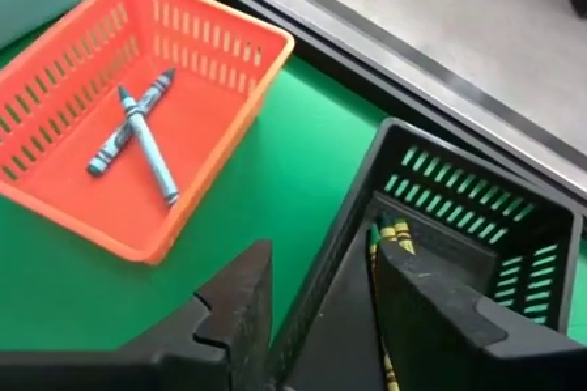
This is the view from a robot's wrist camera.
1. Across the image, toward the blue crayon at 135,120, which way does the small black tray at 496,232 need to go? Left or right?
left
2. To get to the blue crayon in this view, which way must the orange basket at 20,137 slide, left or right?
right
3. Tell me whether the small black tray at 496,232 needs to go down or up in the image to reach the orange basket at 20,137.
up
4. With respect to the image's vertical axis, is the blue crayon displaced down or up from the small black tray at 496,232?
up
